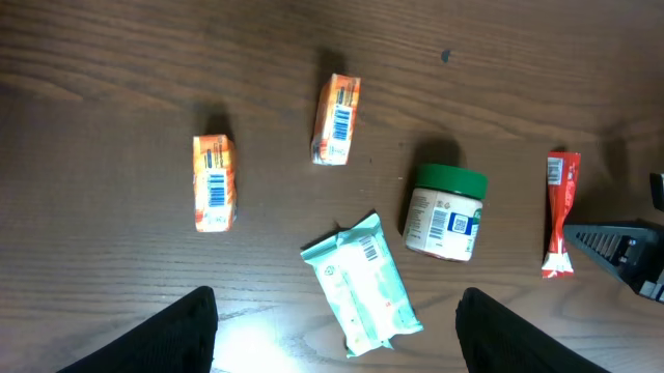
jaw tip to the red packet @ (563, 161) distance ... 41 centimetres
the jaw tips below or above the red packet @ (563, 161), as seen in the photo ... Below
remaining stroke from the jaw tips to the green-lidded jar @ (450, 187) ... 20 centimetres
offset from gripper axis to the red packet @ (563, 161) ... 27 centimetres right / 8 centimetres down
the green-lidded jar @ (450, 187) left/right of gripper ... Right
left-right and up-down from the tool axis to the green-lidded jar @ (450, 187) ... 11 centimetres right / 6 centimetres down
